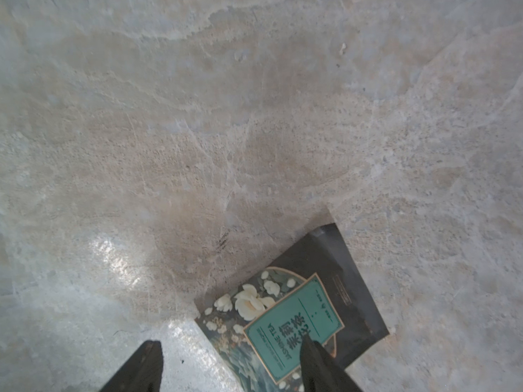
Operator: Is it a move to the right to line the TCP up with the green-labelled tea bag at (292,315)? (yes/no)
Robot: Yes.
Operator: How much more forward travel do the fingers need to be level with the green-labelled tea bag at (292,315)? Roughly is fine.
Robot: Approx. 0.03m.
